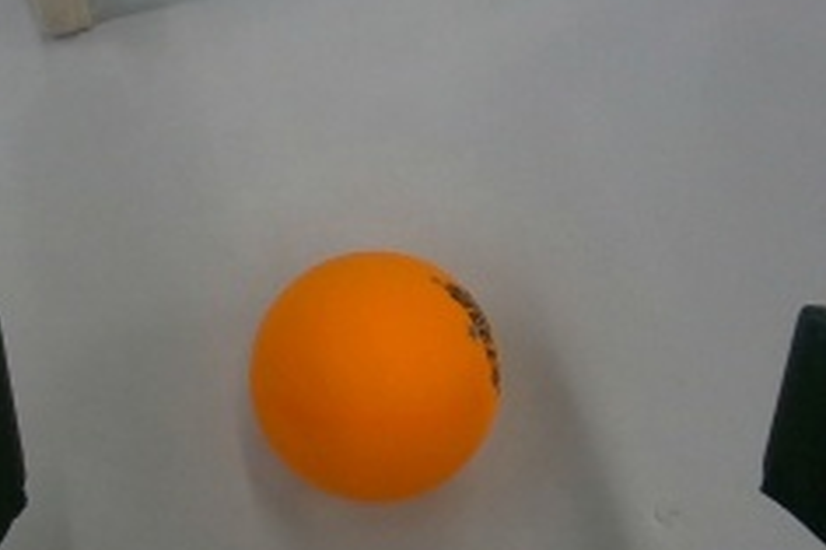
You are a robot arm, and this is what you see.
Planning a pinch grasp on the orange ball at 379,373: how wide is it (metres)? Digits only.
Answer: 0.038
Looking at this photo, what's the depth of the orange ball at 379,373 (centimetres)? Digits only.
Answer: 10.7
